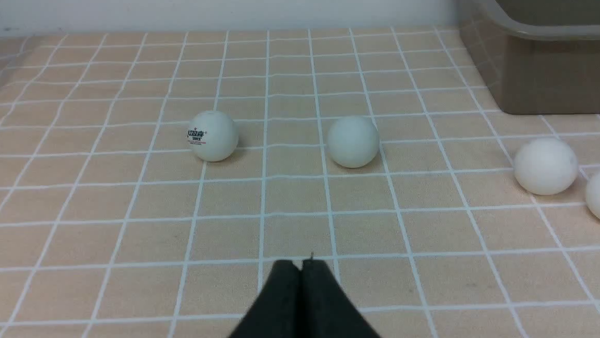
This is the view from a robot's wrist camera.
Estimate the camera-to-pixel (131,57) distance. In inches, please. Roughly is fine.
About 20 inches.
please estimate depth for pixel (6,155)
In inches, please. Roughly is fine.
Looks like 15 inches.
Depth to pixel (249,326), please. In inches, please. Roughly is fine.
I'd say 3 inches.
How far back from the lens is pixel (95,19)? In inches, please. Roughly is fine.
Pixel (95,19) sits about 22 inches away.
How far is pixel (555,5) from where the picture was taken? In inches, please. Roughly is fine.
20 inches.
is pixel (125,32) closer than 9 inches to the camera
no
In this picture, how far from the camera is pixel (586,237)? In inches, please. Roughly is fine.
12 inches or so.
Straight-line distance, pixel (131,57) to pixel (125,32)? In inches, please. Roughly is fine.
Estimated: 3 inches.
